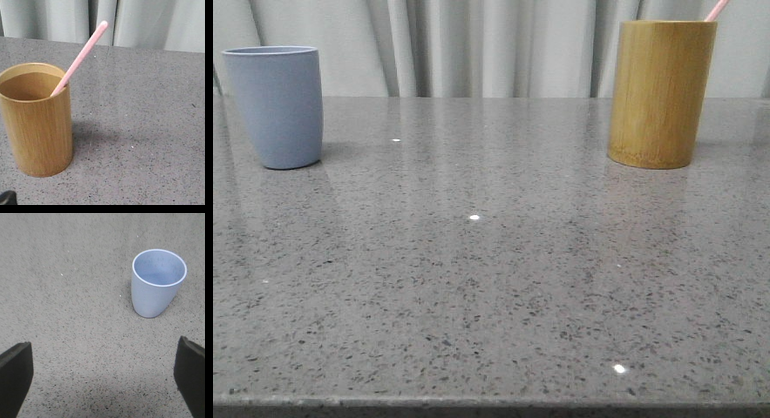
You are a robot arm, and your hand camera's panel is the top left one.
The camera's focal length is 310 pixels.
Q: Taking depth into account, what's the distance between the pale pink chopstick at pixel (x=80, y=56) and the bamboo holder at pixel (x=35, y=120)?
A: 88 millimeters
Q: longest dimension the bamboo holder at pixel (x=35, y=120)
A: 148 millimeters
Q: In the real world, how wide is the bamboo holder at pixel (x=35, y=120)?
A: 77 millimeters
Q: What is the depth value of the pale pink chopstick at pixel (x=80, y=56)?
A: 318 millimeters
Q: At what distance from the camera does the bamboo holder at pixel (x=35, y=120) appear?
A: 344 millimeters
